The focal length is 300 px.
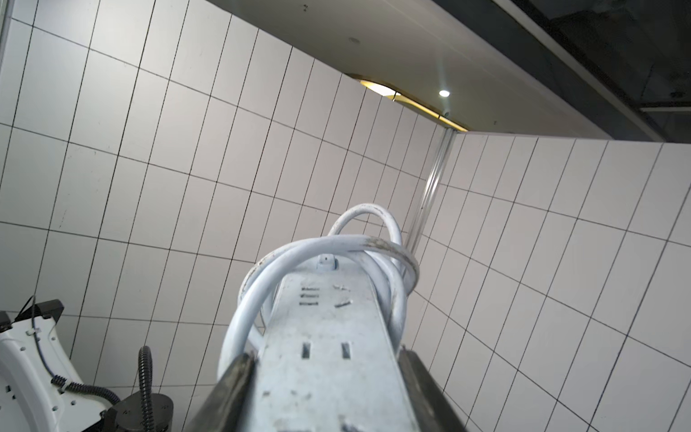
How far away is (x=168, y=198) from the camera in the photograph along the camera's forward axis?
64.5 centimetres

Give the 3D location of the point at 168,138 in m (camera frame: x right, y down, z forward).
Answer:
(-0.379, -0.155, 0.614)

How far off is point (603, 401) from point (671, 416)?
0.082 m

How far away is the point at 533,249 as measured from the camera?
70.6 centimetres

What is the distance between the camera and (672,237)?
0.533 metres

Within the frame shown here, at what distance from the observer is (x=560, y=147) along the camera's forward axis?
703mm

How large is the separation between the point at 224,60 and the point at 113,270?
0.487 metres

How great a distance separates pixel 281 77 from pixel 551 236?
2.240 feet

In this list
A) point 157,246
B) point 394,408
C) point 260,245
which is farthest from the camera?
point 260,245

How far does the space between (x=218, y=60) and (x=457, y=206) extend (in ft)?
2.360

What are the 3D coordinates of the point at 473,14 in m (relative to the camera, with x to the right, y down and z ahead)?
(1.018, -1.509, 2.418)

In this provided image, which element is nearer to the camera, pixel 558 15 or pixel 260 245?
pixel 260 245

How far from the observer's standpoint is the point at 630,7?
214.2 centimetres

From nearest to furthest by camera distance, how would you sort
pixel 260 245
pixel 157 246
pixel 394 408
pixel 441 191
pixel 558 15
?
pixel 394 408
pixel 157 246
pixel 260 245
pixel 441 191
pixel 558 15

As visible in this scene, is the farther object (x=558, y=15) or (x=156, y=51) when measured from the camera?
(x=558, y=15)

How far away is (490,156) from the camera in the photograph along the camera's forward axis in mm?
847

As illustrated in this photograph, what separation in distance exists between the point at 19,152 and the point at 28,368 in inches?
14.47

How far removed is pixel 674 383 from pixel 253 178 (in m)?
0.813

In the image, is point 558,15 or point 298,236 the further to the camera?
point 558,15

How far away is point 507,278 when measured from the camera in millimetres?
743

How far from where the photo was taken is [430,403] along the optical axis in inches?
2.98

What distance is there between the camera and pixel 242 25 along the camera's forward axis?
0.623 m

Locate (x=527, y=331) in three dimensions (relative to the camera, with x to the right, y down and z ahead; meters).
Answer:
(0.383, 0.225, 0.685)
